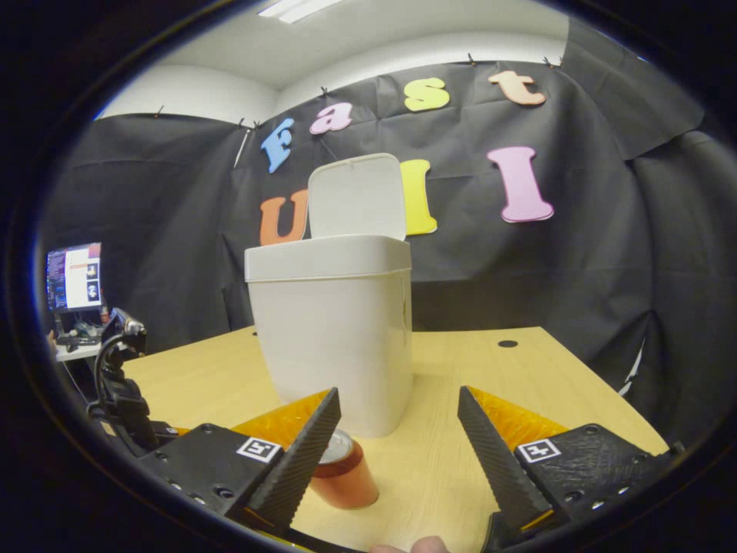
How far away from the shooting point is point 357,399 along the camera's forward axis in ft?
0.845

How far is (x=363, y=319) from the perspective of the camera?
25.1 cm

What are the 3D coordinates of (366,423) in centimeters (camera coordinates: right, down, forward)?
(-1.0, 21.5, 26.3)

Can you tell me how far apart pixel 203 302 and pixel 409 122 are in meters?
1.312

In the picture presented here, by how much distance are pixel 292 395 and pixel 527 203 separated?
30.37 inches

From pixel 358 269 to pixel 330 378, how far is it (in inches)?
5.76

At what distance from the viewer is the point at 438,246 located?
2.378 feet

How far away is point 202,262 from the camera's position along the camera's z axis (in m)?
1.040

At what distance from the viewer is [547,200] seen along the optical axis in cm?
54.7

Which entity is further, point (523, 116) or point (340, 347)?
point (523, 116)

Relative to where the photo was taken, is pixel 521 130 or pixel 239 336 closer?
pixel 521 130

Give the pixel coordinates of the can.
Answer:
[343, 470]

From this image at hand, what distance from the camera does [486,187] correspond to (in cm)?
65.0

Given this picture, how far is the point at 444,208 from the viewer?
0.715 metres

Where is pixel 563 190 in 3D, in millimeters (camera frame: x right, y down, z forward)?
(573, -312, 518)

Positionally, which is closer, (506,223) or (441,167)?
(506,223)

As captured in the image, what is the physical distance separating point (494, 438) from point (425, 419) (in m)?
0.282

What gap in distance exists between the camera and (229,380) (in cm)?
44.5
